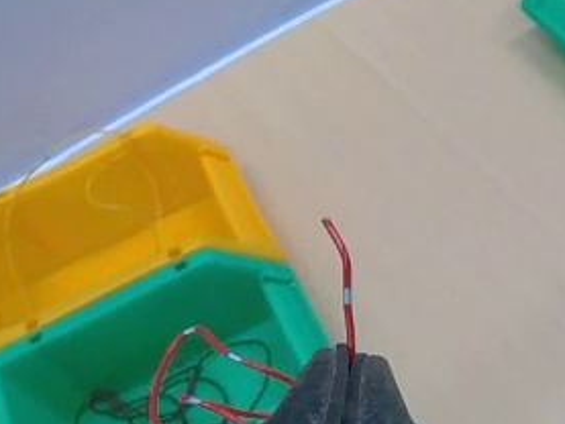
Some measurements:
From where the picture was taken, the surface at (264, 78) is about 66 cm away.
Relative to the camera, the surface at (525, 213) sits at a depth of 51 cm.
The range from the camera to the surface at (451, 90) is 59 cm.
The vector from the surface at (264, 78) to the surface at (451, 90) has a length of 15 cm.
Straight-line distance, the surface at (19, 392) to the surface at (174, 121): 27 cm.
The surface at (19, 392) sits 45 cm from the camera.
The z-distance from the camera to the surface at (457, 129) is 57 cm.
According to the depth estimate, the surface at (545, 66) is 59 cm from the camera.
